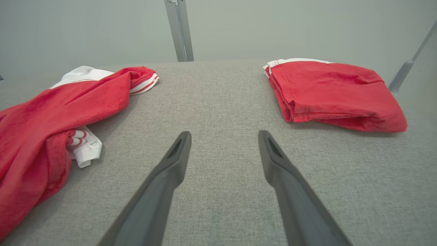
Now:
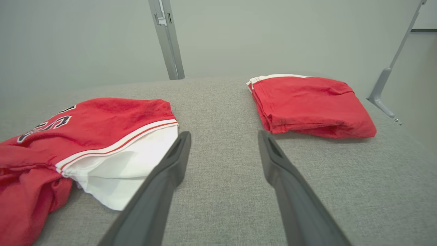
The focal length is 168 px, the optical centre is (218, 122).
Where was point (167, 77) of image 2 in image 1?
[175, 59]
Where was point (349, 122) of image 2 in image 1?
[381, 114]
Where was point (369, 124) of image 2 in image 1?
[401, 117]
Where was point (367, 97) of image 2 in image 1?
hidden
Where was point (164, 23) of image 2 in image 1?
[175, 2]
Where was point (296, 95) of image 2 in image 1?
[320, 82]
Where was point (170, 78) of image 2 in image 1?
[179, 60]
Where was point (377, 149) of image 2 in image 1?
[406, 145]
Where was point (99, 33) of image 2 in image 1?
[107, 10]
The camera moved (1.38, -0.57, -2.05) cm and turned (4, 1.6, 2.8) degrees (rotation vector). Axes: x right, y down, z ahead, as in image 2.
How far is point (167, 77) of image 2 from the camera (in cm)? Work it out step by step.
Match in image 1: (175, 59)
Lens distortion: small
Corrected for the turn = (175, 59) rotated by (-4, -1.6, -2.8) degrees = (168, 74)
Parallax in y = 74 - 77 = -3 px, too small to triangulate
Depth by eye ≈ 74.0 cm
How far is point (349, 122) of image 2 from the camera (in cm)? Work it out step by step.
Match in image 1: (381, 114)
Lens distortion: too large to triangulate
Depth by eye ≈ 22.0 cm
